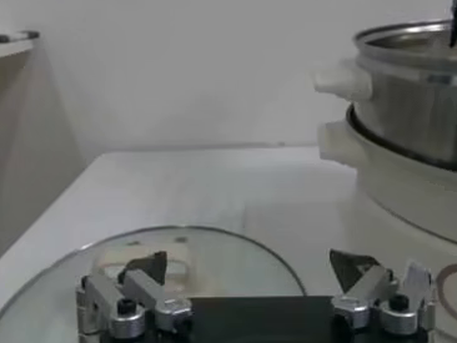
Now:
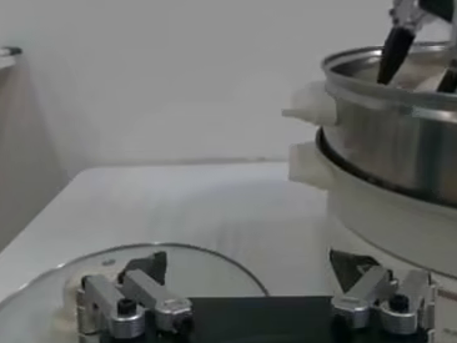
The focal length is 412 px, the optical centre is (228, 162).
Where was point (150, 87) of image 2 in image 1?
[168, 70]
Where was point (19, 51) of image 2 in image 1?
[37, 35]
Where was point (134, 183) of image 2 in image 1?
[153, 167]
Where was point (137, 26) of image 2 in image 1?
[155, 7]
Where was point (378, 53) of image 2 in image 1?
[413, 29]
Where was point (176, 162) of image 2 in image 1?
[195, 146]
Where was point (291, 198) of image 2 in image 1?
[313, 181]
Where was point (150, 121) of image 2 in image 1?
[168, 104]
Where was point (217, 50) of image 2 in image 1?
[237, 31]
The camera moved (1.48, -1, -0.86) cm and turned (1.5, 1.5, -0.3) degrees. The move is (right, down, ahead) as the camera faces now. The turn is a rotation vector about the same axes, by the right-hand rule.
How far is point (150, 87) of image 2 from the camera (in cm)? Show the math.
In image 1: (168, 70)
Lens distortion: small
With the camera's turn undone = (168, 70) rotated by (-1.5, -1.5, 0.3) degrees = (158, 81)
Parallax in x = 158 − 150 = 8 px, too small to triangulate
Depth ≈ 70.5 cm
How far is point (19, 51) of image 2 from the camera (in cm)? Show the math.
In image 1: (37, 35)
Lens distortion: small
With the camera's turn undone = (37, 35) rotated by (-1.5, -1.5, 0.3) degrees = (26, 44)
Parallax in x = 26 − 19 = 7 px, too small to triangulate
Depth ≈ 69.4 cm
